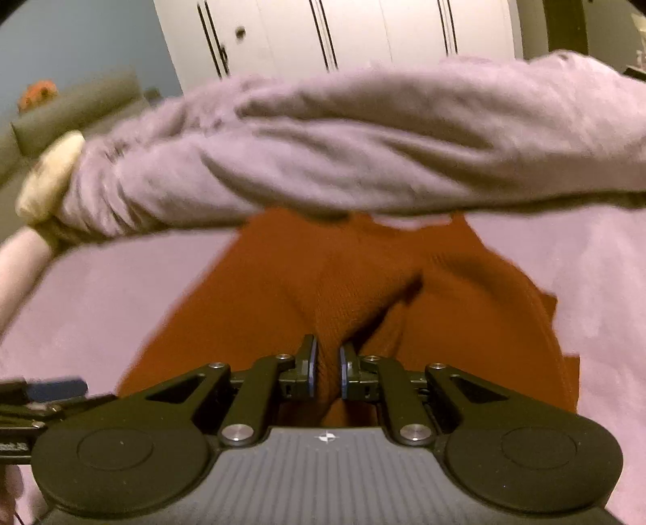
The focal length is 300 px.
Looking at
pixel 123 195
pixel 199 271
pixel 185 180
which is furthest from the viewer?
pixel 123 195

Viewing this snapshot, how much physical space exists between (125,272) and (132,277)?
0.036m

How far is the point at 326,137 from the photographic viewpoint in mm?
326

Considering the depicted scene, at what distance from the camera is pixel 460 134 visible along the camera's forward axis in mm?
266

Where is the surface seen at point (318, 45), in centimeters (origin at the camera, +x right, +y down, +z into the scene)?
(-5.8, -150.7, 159.3)

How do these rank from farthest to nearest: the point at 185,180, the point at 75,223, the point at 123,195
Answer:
the point at 75,223 → the point at 123,195 → the point at 185,180

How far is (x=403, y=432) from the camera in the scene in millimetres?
56

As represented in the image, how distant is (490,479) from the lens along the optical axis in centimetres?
3.8

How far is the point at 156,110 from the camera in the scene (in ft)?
2.353

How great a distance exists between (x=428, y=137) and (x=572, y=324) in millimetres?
231

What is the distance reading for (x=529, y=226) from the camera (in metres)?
0.257

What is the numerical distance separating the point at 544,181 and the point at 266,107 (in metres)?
0.371

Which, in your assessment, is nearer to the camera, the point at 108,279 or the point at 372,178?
the point at 372,178

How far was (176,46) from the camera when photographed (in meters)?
1.667

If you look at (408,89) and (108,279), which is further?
(108,279)

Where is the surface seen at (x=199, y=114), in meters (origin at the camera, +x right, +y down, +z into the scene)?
(-0.318, -0.394, 0.631)

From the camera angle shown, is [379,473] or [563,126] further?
[563,126]

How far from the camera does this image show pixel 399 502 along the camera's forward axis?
0.124ft

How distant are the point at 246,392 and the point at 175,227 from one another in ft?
1.519

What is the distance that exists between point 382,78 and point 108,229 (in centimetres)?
53.9

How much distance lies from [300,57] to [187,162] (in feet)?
5.989

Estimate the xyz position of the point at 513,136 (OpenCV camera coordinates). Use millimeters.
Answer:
(188, -137, 239)

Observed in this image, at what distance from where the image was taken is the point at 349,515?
3.6cm
